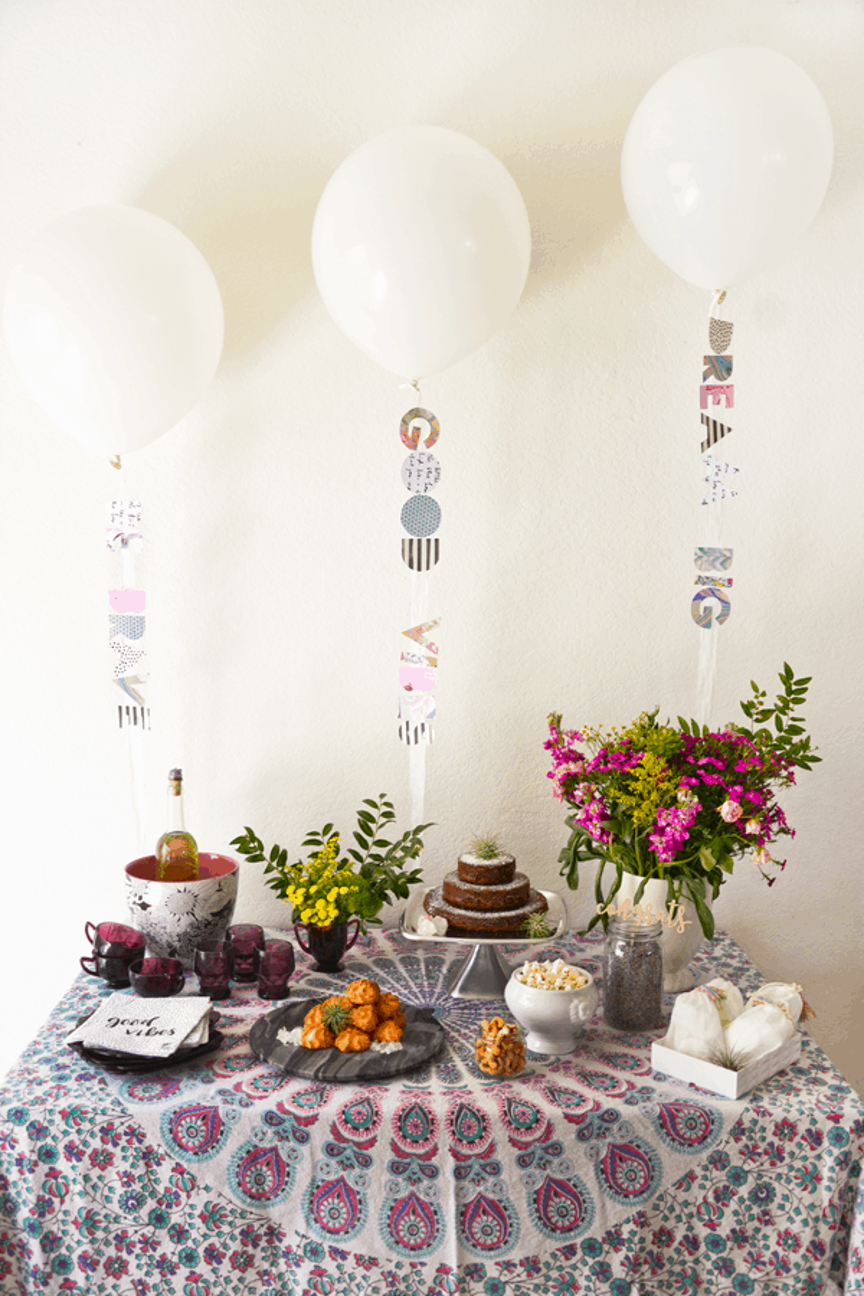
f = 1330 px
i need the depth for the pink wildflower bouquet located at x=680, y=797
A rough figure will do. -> 2.2 metres
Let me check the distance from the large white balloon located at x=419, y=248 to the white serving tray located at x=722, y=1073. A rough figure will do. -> 1.4 metres
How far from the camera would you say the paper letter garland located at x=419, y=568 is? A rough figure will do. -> 2.6 metres
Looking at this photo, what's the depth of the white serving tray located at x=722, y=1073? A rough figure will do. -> 2.0 metres
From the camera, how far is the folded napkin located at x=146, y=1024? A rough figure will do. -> 2.2 metres
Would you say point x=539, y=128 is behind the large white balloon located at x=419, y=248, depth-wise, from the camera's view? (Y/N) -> Y
